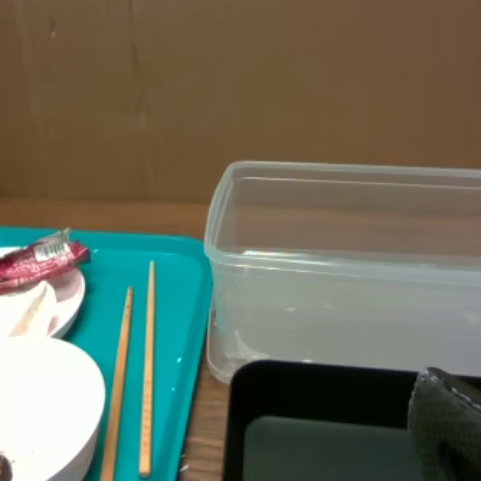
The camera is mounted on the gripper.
Prompt: As the wrist camera sees it, which direction, right or left, brings the gripper toward contact with the thin wooden chopstick seen at column 110, row 452?
Response: left

Prompt: Relative to the thin wooden chopstick seen at column 110, row 452, is a leftward gripper move in the camera view a move toward or away from it?
Response: toward

